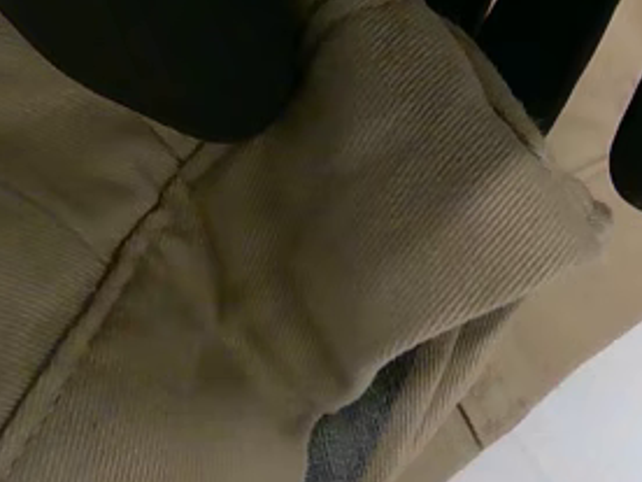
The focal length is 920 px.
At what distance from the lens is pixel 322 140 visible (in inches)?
4.11

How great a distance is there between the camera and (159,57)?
0.276 ft

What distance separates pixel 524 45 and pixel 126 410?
0.239 ft

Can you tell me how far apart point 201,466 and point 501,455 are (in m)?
0.09

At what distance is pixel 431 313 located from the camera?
10.2cm

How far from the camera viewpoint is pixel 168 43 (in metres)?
0.08

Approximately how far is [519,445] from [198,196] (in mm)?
110

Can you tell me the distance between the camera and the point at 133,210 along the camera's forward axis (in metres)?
0.12

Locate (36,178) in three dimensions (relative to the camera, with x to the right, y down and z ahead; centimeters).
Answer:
(-3.5, -0.8, 11.5)

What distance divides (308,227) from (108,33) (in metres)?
0.04

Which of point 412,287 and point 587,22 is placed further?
point 587,22

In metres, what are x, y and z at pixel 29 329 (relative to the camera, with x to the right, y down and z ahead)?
(-0.035, 0.010, 0.113)

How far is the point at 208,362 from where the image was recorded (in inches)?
4.59

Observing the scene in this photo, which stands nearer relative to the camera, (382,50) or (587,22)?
(382,50)

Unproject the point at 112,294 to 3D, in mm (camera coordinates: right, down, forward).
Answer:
(-25, 6, 115)

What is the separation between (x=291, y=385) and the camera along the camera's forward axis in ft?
0.38

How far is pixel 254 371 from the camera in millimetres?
117

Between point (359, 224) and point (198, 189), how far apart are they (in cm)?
2.4

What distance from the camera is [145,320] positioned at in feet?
0.38
